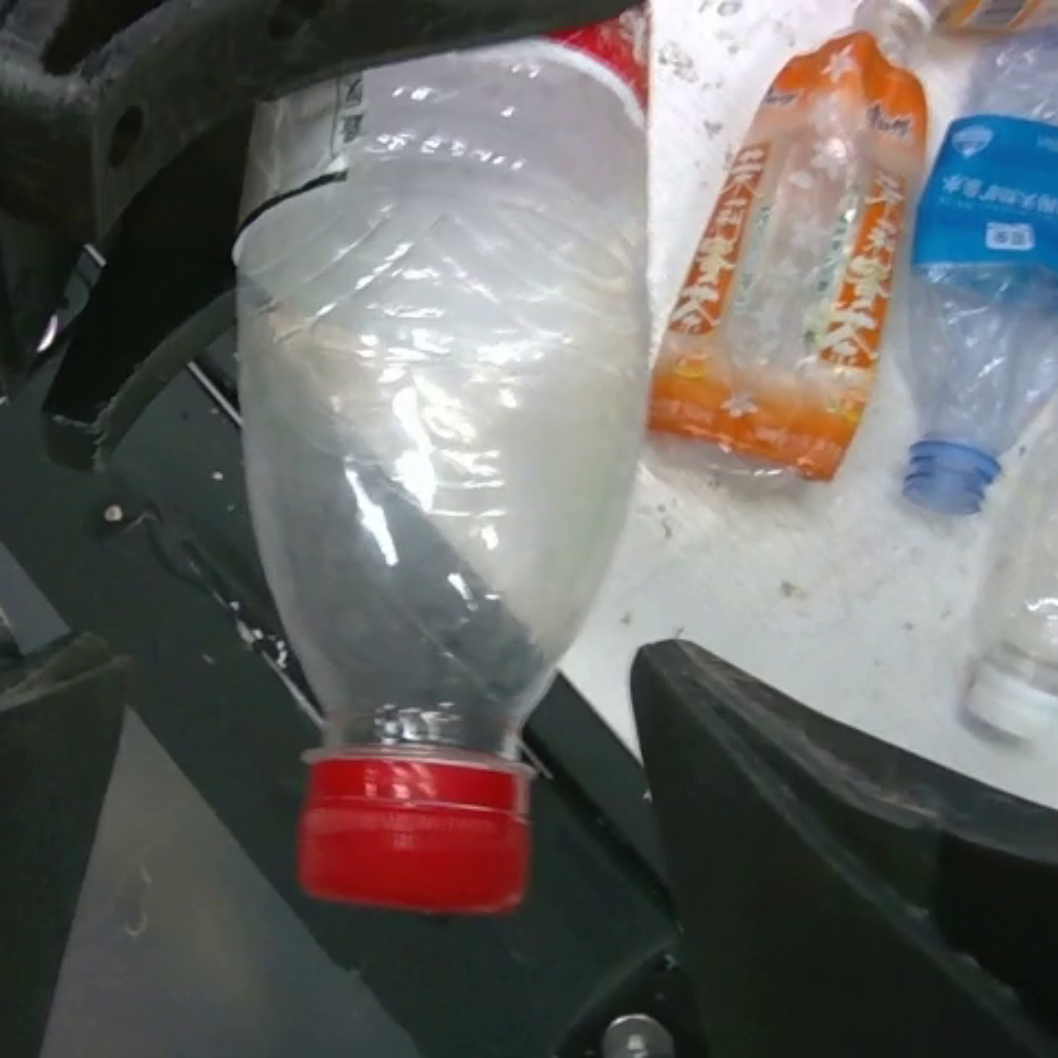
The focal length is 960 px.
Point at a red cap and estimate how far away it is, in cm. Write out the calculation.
Pixel: (415, 825)
Edge pixels: (411, 908), (418, 759)
Apparent size = sqrt((418 - 411)**2 + (908 - 759)**2) = 149 px
True size ~ 1.9 cm
Depth = focal length * true size / apparent size = 960 * 1.9 / 149 = 12.2 cm
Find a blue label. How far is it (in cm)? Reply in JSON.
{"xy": [1039, 188], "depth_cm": 37.1}
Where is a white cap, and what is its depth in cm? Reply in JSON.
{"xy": [1006, 699], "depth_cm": 37.0}
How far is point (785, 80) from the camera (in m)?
0.394
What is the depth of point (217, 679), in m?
0.464
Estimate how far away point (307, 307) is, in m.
0.141
